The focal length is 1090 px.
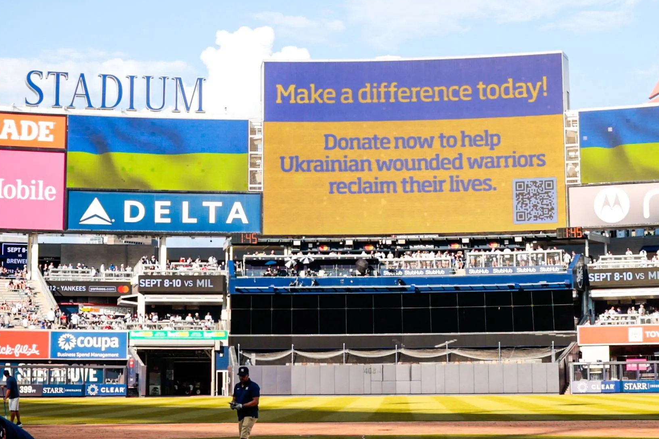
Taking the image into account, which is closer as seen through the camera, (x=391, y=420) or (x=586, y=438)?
(x=586, y=438)

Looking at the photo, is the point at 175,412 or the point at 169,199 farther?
the point at 169,199

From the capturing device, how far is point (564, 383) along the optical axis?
65012mm

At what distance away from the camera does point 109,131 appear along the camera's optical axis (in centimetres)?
7917

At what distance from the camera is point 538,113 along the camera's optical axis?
77949 millimetres

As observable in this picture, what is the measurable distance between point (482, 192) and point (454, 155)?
3.42 meters

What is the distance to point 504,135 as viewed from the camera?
257ft

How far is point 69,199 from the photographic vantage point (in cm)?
7756

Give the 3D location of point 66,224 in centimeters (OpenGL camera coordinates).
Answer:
(-1822, -31, -7734)

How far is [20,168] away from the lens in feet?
252

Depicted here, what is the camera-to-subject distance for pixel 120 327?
236 ft

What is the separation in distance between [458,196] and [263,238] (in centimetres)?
1448

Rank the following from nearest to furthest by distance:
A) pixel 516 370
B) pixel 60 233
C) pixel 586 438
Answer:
pixel 586 438 → pixel 516 370 → pixel 60 233

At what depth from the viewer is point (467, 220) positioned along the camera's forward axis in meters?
78.0

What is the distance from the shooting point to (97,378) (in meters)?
65.9

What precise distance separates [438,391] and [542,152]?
70.2 feet

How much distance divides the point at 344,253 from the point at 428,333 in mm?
9254

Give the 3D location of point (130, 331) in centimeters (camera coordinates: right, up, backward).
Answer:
(-1252, -711, -7017)

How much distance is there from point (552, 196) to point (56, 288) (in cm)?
3553

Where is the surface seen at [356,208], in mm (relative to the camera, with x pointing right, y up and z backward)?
(1947, 776, -79428)

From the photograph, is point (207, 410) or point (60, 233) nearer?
point (207, 410)

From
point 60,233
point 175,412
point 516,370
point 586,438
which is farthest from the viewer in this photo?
point 60,233

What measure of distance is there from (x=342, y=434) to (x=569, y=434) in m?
6.19
